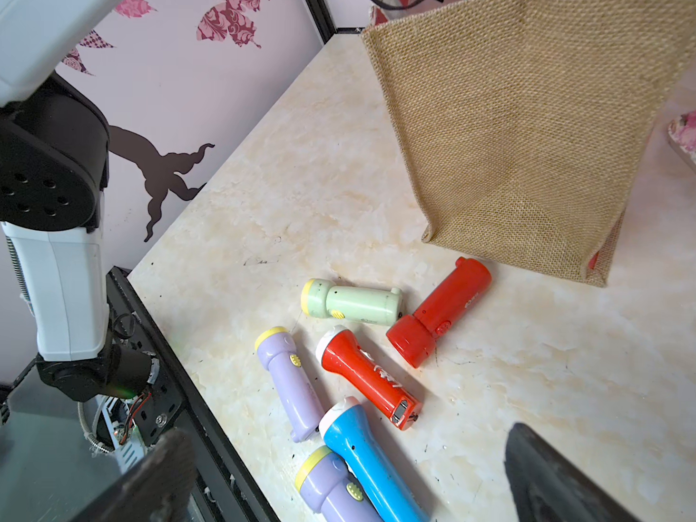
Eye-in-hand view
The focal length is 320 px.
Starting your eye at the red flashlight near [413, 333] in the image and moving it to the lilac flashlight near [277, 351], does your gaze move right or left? left
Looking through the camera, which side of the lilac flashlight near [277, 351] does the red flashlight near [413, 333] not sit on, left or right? left
